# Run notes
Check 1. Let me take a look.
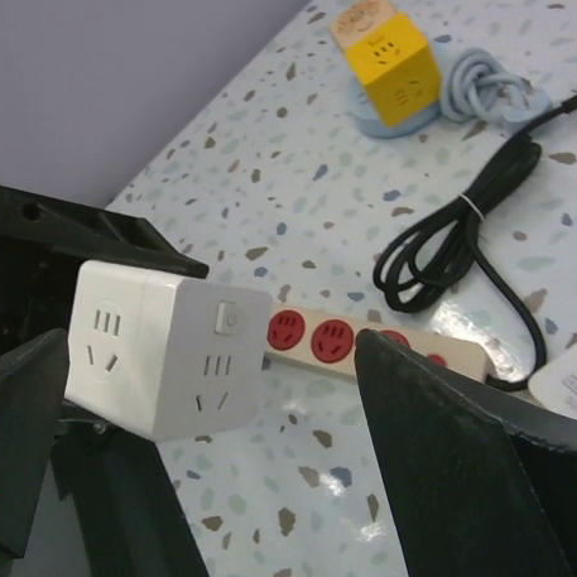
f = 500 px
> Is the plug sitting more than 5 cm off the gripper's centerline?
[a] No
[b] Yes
[a] No
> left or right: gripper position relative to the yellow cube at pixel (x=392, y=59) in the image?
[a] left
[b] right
[a] left
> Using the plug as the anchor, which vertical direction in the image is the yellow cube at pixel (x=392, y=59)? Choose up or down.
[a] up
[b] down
[a] up
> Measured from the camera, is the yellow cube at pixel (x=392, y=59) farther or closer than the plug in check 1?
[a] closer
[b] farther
[b] farther
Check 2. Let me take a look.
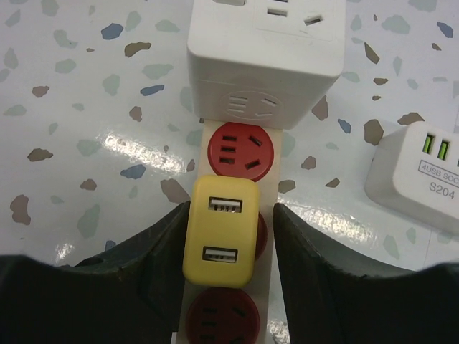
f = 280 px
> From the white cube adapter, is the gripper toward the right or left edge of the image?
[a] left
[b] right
[a] left
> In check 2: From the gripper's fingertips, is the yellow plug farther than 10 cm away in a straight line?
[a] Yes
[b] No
[b] No
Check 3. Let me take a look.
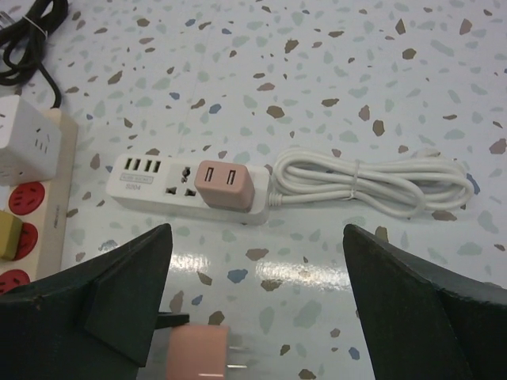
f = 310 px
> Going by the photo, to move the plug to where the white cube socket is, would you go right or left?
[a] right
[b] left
[b] left
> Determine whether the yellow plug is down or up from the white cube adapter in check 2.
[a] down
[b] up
[a] down
